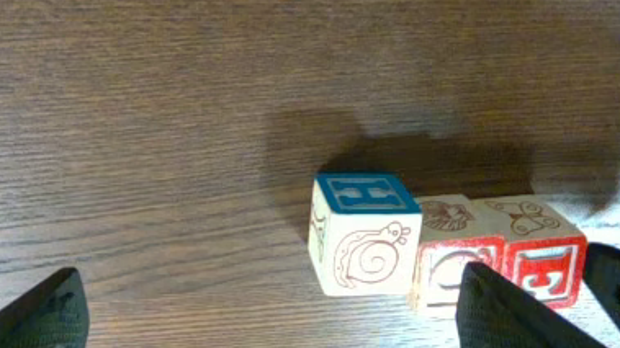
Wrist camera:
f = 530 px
Q: Please say whether the blue-faced cube at (363,236) lies to the right of the robot's hand. Answer yes or no.
A: yes
Q: gripper pushed 3.4 centimeters where it points... still short of the blue-faced cube at (363,236)? Answer yes or no.
A: yes
